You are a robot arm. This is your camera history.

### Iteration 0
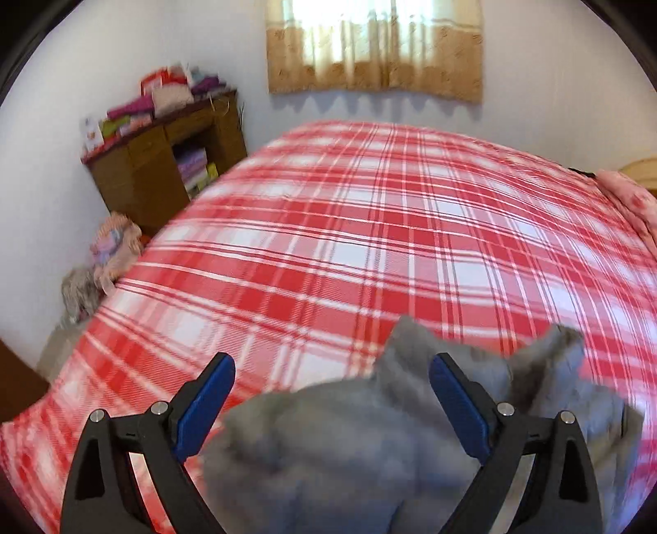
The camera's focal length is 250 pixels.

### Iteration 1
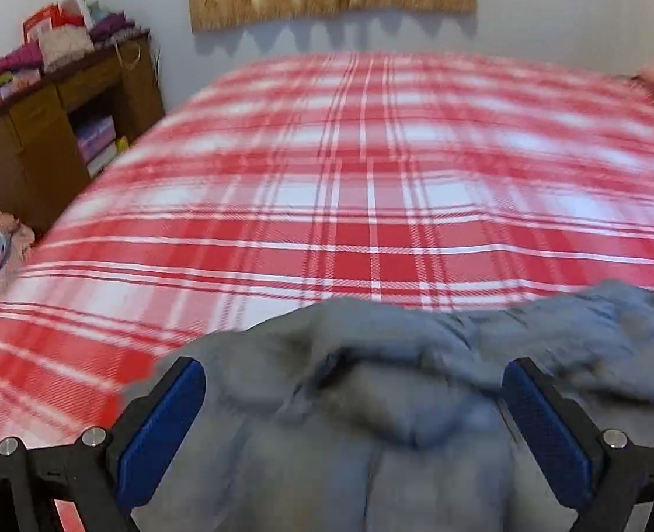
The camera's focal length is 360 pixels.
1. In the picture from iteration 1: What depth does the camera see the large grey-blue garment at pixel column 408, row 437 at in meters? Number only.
0.183
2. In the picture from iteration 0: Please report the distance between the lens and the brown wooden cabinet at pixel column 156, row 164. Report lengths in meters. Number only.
1.143
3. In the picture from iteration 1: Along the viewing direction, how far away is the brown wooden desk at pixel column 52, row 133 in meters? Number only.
1.189
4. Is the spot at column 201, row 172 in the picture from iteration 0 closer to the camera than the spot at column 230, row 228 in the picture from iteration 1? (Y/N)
N.
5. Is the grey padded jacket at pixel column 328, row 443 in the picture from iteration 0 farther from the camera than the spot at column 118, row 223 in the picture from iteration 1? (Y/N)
N.
